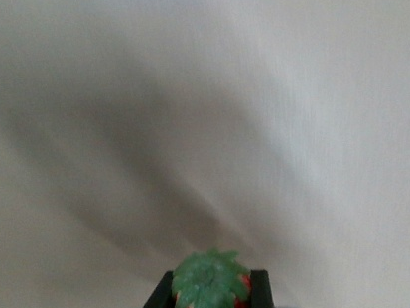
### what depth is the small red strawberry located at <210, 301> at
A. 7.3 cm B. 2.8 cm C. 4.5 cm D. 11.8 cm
D. 11.8 cm

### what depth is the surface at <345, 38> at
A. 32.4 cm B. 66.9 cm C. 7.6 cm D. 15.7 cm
D. 15.7 cm

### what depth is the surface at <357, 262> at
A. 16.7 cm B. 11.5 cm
A. 16.7 cm

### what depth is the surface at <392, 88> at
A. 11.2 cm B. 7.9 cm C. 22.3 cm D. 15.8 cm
D. 15.8 cm

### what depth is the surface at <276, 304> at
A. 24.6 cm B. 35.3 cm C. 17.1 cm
C. 17.1 cm

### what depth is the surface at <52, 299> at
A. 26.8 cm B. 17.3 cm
B. 17.3 cm

